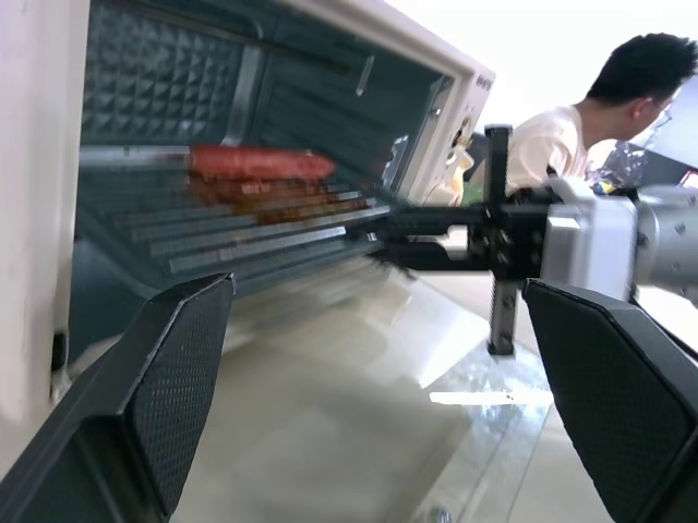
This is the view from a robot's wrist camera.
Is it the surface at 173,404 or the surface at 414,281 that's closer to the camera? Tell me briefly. The surface at 173,404 is closer.
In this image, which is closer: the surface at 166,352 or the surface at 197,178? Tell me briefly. the surface at 166,352
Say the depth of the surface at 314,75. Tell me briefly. Close to 386 mm.
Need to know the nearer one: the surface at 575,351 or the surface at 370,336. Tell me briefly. It looks like the surface at 575,351 is nearer.
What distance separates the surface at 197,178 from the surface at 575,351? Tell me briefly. 254 mm
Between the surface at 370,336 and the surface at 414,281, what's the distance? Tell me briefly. I get 114 mm.
